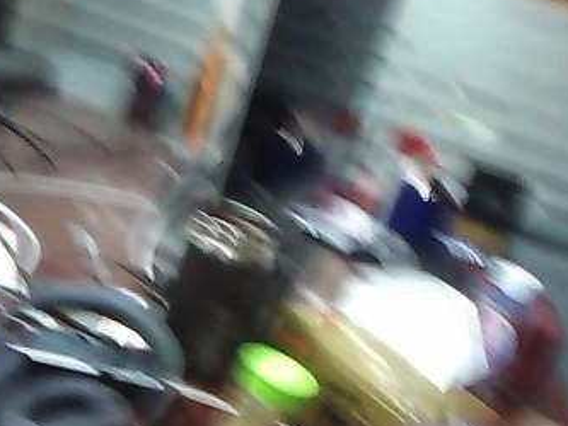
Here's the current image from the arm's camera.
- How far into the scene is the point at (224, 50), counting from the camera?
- 1637 mm
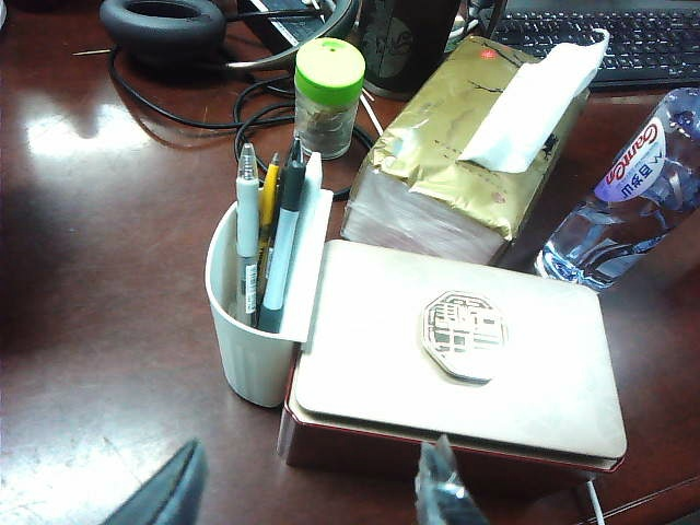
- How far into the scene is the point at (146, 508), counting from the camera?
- 77 mm
